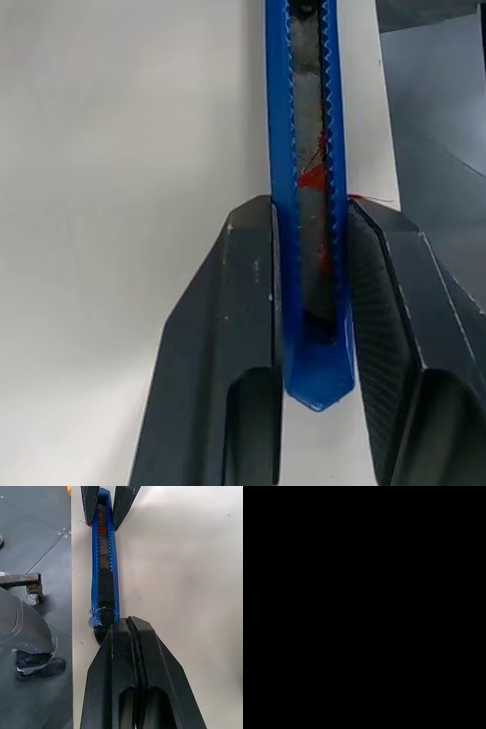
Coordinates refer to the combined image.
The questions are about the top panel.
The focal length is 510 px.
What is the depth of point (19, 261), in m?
0.103
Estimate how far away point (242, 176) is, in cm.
11.0
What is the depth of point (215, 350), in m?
0.061
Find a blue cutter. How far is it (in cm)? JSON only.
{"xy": [305, 129], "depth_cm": 9.8}
